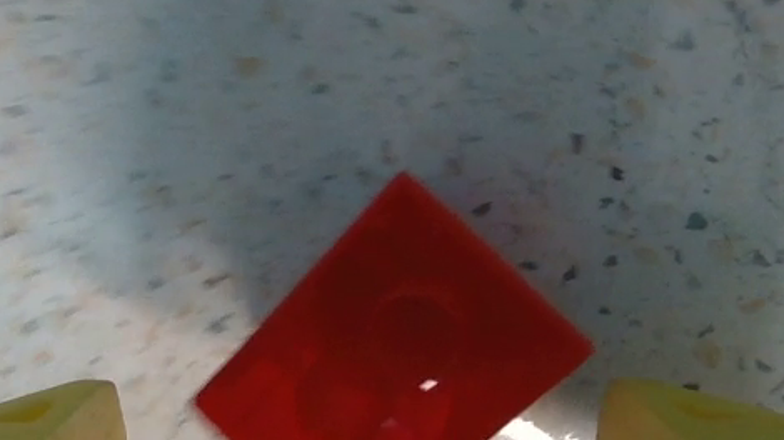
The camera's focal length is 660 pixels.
Question: Using the camera on my hand, how far up or down is the red lego from where I point?
Answer: Up: 0.013 m.

Question: How far left or right should I steer the arm to line up with the red lego?
Answer: Right: 0.004 m.

